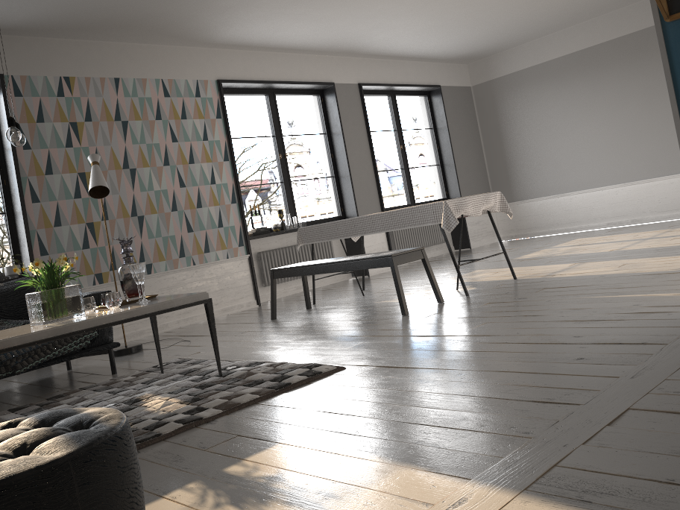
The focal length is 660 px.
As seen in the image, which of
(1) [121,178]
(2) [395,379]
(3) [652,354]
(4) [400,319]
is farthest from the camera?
(1) [121,178]

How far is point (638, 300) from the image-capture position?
152 inches

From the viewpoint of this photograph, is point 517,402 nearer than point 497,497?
No

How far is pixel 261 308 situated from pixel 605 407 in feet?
17.6

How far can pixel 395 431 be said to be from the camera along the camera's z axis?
7.77 feet

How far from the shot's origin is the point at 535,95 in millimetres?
9995

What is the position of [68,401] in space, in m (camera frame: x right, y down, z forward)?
(-1.59, 0.85, 3.97)

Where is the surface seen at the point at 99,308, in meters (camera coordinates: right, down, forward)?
(-1.43, 0.31, 3.99)

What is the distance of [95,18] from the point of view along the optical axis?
232 inches

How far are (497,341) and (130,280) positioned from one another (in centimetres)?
217

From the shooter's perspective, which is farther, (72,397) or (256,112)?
(256,112)

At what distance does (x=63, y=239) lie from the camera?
6.18 m

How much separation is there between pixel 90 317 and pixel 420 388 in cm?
174

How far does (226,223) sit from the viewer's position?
24.2 ft

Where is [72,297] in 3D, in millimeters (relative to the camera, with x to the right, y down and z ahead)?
(-1410, 223, 3543)

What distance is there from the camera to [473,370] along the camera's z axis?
9.75 ft

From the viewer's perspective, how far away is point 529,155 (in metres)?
10.3

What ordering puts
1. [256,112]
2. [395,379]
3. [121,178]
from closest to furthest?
1. [395,379]
2. [121,178]
3. [256,112]

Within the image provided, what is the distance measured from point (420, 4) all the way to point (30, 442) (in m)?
6.53

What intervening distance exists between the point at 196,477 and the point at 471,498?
993mm

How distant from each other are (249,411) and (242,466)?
703 mm

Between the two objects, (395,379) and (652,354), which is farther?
(395,379)

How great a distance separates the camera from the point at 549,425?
7.00 ft
